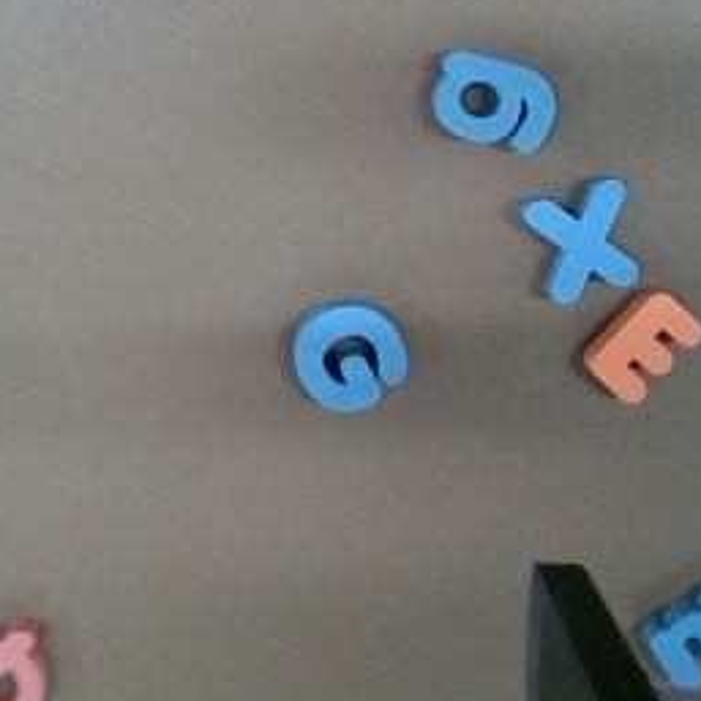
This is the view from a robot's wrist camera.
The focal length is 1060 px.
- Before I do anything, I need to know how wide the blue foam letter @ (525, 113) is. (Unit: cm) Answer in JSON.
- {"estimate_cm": 2.3}
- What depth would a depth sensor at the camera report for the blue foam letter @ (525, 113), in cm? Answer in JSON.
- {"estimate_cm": 29.8}
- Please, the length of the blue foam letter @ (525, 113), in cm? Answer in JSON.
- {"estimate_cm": 3.4}
